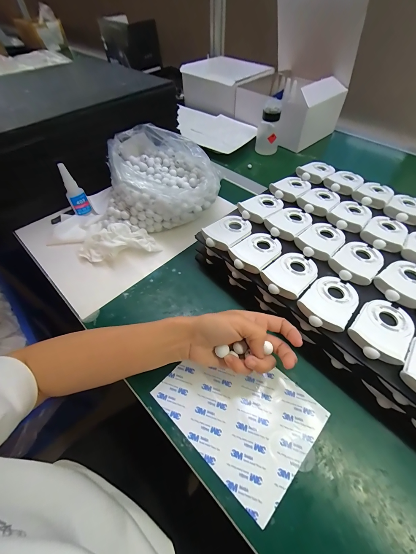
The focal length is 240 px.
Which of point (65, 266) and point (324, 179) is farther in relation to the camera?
point (324, 179)

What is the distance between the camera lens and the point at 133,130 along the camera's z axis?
0.521 m

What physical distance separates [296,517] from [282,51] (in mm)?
1073

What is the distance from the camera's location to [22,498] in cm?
22.4

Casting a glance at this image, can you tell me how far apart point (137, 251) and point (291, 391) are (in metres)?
0.331

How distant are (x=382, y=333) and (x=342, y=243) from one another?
154mm

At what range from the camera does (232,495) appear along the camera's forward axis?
0.246 metres

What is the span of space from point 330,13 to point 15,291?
4.821 ft

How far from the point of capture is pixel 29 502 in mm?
227

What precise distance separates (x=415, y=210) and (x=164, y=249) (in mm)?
449

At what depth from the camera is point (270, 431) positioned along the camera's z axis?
282 mm

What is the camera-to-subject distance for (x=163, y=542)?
1.032 ft

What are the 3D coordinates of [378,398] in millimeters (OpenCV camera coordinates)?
(202, 144, 289)

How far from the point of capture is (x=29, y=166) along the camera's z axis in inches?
16.76

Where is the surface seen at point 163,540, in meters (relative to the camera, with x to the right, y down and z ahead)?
(-0.059, 0.343, 0.318)

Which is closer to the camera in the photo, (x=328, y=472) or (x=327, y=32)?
(x=328, y=472)

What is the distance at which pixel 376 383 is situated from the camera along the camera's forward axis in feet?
0.965

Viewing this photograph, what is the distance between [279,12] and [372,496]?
1.027 metres

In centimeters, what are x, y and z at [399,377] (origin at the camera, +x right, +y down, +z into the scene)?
(20.5, 10.8, 26.2)

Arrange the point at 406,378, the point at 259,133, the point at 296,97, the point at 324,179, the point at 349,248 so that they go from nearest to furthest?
the point at 406,378 → the point at 349,248 → the point at 324,179 → the point at 259,133 → the point at 296,97

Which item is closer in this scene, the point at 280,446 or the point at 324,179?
the point at 280,446

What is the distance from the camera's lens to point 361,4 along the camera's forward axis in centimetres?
54.3

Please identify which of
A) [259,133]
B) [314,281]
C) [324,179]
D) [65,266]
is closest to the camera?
[314,281]
